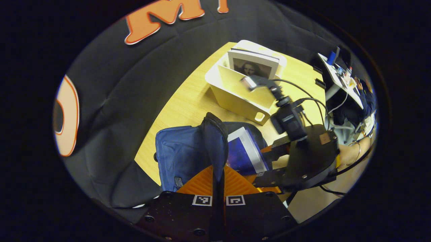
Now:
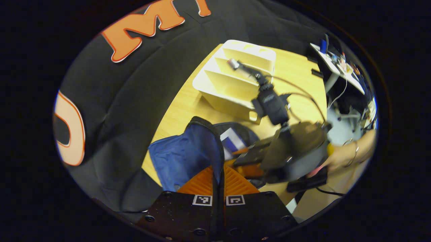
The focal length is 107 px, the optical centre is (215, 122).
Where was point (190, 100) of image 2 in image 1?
[193, 93]
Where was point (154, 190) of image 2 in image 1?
[146, 185]
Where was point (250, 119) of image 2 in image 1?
[255, 119]
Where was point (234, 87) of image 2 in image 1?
[243, 86]
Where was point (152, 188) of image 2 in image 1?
[143, 182]
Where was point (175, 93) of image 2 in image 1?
[178, 85]
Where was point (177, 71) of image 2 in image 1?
[185, 63]
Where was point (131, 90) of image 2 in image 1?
[136, 76]
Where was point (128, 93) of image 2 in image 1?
[132, 79]
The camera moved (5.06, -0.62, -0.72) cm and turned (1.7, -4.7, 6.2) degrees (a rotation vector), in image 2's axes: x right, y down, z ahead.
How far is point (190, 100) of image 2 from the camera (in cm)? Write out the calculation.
In image 1: (193, 93)
Lens distortion: too large to triangulate
Depth ≈ 55.2 cm
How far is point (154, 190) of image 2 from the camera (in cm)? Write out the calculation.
In image 1: (146, 185)
Lens distortion: too large to triangulate
Depth ≈ 49.4 cm
